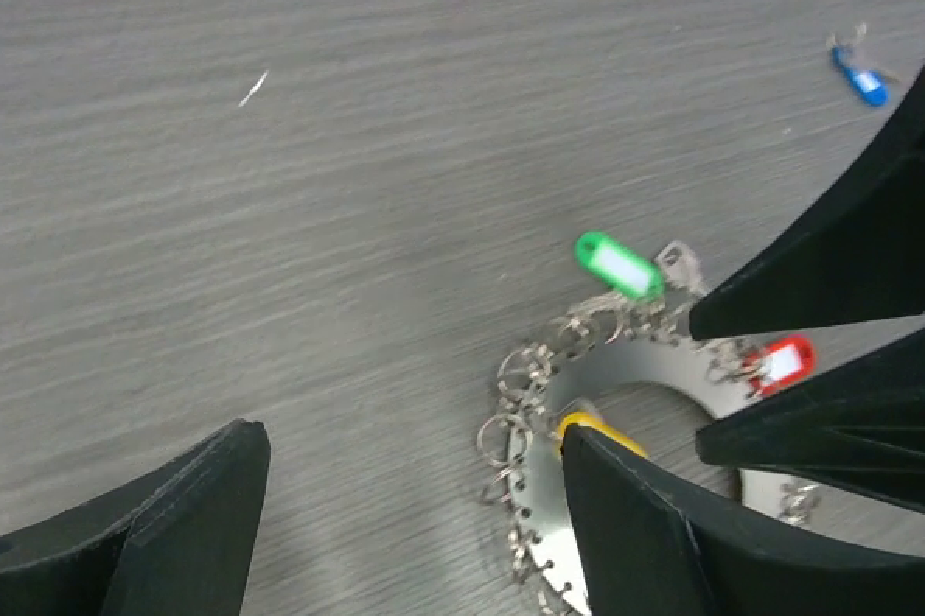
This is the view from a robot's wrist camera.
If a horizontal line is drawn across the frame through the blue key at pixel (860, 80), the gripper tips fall below it.
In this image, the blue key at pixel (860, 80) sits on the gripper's right.
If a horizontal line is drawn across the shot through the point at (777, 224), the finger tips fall below it.
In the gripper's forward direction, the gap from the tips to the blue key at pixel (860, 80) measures 30 cm.
